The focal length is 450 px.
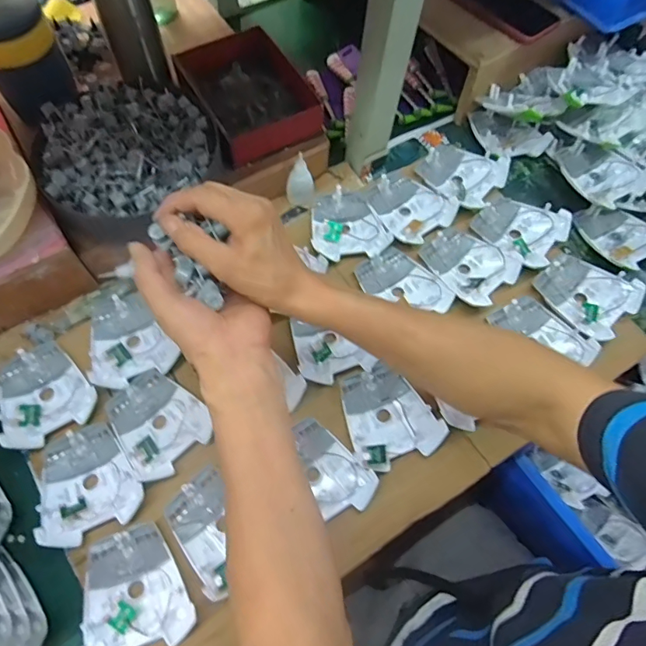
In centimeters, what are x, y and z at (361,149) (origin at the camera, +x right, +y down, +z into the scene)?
(5.0, -23.0, 61.9)

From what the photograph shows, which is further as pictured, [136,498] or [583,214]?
[583,214]

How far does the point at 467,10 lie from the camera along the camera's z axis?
0.69 metres

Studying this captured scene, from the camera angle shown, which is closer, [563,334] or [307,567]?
[307,567]

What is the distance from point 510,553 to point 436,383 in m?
0.32

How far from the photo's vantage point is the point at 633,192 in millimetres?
633

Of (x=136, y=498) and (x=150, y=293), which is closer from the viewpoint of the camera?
(x=150, y=293)

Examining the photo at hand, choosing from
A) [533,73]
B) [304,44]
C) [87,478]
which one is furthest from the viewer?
[304,44]

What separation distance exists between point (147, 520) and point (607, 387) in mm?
427

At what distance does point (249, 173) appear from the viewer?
0.58 meters

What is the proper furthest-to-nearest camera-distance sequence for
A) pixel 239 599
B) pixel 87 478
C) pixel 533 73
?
pixel 533 73 → pixel 87 478 → pixel 239 599

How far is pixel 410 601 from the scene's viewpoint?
51.6 cm

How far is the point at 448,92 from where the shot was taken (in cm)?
75.1

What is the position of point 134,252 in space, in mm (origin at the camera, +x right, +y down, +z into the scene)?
(-152, -56, 358)

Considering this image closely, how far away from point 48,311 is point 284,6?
0.69 m

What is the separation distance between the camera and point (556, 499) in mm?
542

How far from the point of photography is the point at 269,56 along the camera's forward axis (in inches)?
24.69

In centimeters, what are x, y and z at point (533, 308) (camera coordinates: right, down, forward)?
(25.7, -1.6, 56.5)

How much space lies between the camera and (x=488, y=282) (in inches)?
22.49

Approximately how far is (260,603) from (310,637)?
0.04m

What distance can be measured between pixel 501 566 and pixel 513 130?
1.972ft

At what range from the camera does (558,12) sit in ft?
2.26

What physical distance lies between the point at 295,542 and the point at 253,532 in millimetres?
32
